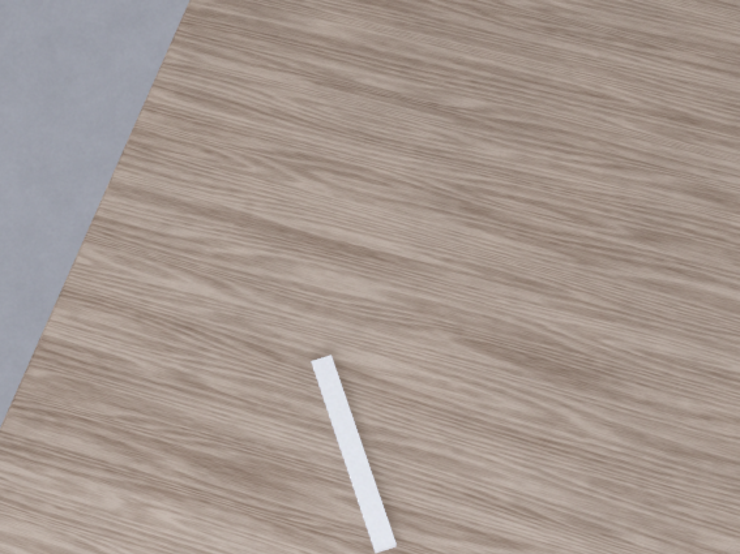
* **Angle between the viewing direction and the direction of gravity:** 26 degrees
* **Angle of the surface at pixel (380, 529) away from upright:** 90 degrees
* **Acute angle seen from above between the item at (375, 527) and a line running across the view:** 72 degrees
